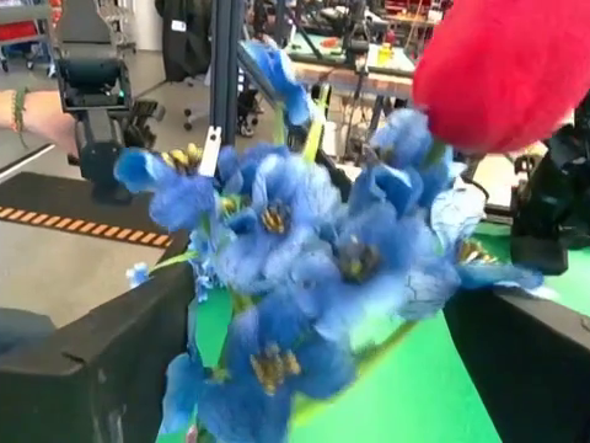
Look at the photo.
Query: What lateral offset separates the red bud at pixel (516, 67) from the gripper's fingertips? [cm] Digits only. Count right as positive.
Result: +3.8
